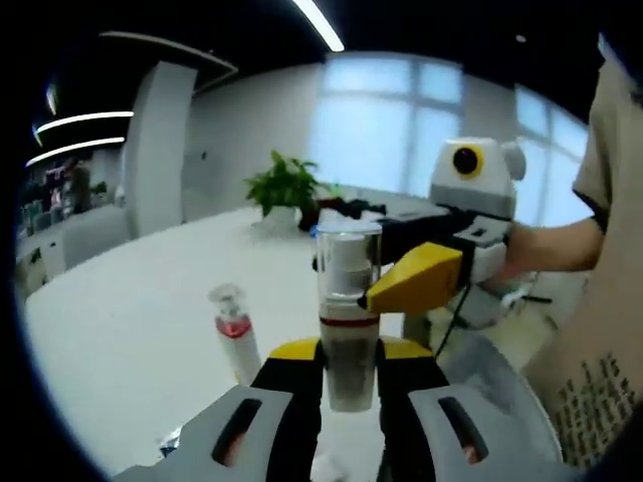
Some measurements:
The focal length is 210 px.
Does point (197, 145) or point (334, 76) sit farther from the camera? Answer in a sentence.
Given point (197, 145) and point (334, 76), the farther one from the lens is point (197, 145).
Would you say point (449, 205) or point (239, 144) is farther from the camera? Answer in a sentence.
Of point (449, 205) and point (239, 144), the more distant from the viewpoint is point (239, 144).
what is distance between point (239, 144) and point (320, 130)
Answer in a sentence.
A string stretched from point (239, 144) to point (320, 130) would measure 1.11 meters.
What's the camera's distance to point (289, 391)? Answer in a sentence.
The camera sees point (289, 391) at a depth of 0.06 meters.
